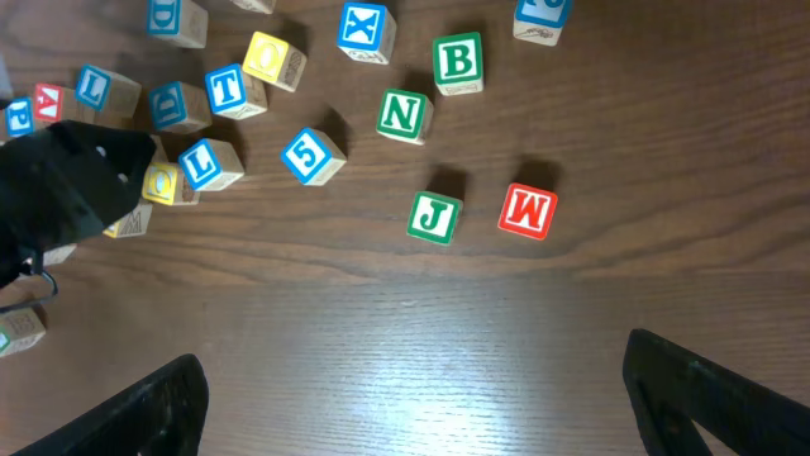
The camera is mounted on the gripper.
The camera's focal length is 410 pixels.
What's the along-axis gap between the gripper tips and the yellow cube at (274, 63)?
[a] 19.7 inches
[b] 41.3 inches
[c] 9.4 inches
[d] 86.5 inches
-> [c] 9.4 inches
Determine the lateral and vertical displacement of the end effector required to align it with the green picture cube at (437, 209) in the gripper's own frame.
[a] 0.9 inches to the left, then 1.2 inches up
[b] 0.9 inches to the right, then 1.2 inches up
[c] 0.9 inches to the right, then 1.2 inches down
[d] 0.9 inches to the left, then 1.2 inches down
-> [c] 0.9 inches to the right, then 1.2 inches down
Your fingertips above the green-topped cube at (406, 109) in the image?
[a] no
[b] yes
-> [a] no
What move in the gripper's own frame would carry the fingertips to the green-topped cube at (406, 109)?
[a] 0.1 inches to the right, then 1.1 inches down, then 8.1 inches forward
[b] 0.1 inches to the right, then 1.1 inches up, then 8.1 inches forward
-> [b] 0.1 inches to the right, then 1.1 inches up, then 8.1 inches forward
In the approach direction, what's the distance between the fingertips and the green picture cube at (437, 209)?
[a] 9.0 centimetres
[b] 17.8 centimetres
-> [b] 17.8 centimetres
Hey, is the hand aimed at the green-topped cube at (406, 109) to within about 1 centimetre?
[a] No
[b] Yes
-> [a] No
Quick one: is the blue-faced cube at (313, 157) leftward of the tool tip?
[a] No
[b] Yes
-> [b] Yes
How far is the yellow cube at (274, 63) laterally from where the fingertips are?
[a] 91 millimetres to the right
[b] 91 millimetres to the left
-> [b] 91 millimetres to the left
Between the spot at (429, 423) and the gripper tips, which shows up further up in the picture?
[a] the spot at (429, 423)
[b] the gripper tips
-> [b] the gripper tips
